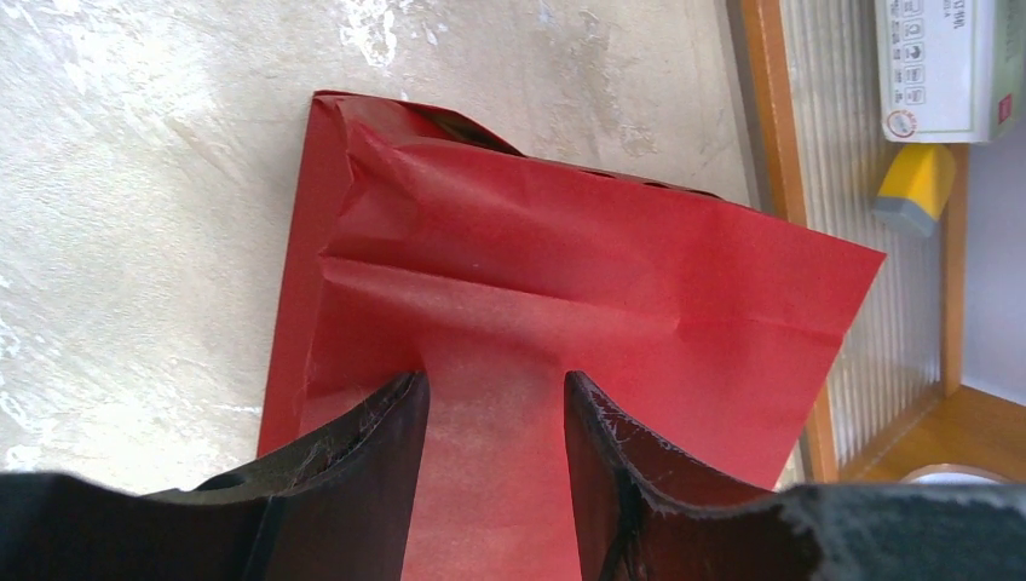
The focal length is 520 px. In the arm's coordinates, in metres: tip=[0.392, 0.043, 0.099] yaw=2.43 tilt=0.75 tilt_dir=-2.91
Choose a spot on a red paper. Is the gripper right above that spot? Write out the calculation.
Red paper: at (493, 269)
Going straight down, the gripper lands at: (474, 363)
Error right in the picture ≈ 0.006 m
Error up in the picture ≈ 0.029 m
Picture right, in the arm's axes = (cos(yaw), sin(yaw)) = (cos(2.43), sin(2.43)) = (-0.757, 0.653)
Picture up, in the arm's axes = (-sin(yaw), cos(yaw)) = (-0.653, -0.757)
Move = error right × picture right + error up × picture up = 0.006 × (-0.757, 0.653) + 0.029 × (-0.653, -0.757) = (-0.023, -0.018) m
New position = tip + move = (0.392, 0.043) + (-0.023, -0.018) = (0.369, 0.025) m
Distance to move = √((-0.023)² + (-0.018)²) = 0.029 m
Lined up (within 0.02 m)? 0.029 ≥ 0.02, so no
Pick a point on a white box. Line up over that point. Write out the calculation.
White box: at (949, 41)
Going straight down, the gripper lands at: (474, 363)
Error right in the picture ≈ 0.266 m
Error up in the picture ≈ 0.120 m
Picture right, in the arm's axes = (cos(yaw), sin(yaw)) = (cos(2.43), sin(2.43)) = (-0.757, 0.653)
Picture up, in the arm's axes = (-sin(yaw), cos(yaw)) = (-0.653, -0.757)
Move = error right × picture right + error up × picture up = 0.266 × (-0.757, 0.653) + 0.120 × (-0.653, -0.757) = (-0.280, 0.083) m
New position = tip + move = (0.392, 0.043) + (-0.280, 0.083) = (0.112, 0.126) m
Distance to move = √((-0.280)² + 0.083²) = 0.292 m
Lined up to begin with (within 0.02 m)? 0.292 ≥ 0.02, so no
